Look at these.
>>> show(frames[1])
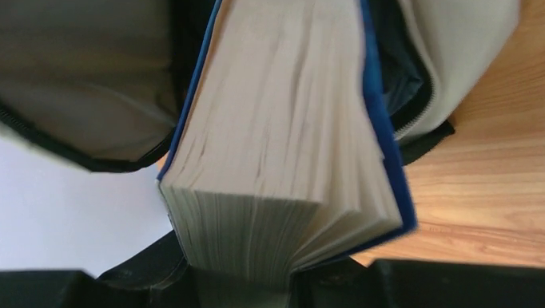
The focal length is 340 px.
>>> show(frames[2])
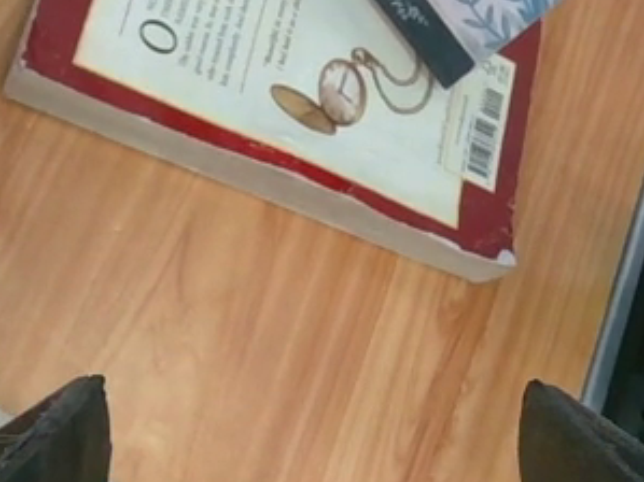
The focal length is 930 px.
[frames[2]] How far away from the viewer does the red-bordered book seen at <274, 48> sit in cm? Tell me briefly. Estimated at 34.5 centimetres.
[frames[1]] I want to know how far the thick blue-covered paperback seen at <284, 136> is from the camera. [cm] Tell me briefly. Depth: 7.6 centimetres.
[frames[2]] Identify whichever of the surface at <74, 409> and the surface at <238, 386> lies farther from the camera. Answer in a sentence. That would be the surface at <238, 386>.
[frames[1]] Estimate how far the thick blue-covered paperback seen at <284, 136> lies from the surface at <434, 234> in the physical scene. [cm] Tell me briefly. Best guess: 20.5 centimetres.
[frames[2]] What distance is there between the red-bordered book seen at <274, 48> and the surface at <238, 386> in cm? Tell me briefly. About 12.4 centimetres.
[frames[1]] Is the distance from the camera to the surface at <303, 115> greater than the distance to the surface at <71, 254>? No
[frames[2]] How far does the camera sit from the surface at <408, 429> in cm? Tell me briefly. 35.9 centimetres from the camera.
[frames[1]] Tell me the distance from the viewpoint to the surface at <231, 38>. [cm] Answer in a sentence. The surface at <231, 38> sits about 9.2 centimetres away.
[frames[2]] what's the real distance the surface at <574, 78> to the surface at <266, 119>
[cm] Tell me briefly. 17.3 centimetres or so.
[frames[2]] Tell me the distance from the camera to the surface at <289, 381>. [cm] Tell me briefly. Depth: 34.0 centimetres.
